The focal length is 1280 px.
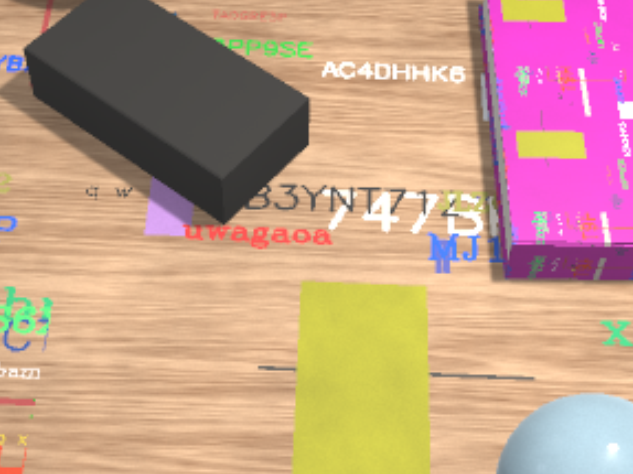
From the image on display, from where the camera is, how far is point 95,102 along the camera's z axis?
54.5cm

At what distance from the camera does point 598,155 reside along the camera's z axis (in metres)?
0.537

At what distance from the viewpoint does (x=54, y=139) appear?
0.568m

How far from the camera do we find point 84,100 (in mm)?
550

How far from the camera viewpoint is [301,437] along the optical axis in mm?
486

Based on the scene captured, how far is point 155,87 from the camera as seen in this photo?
544mm

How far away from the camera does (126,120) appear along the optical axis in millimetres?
537
